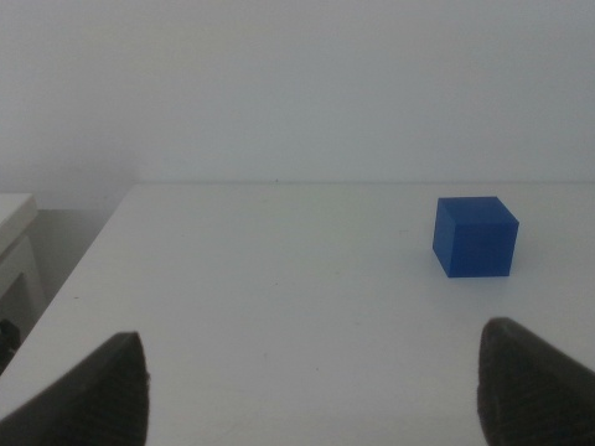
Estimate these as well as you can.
The horizontal offset in the image from the tool tip to the blue cube @ x=477, y=224 is 13.6 cm to the right.
The remaining forward travel before the fingers are even with the blue cube @ x=477, y=224 is 31.1 cm.
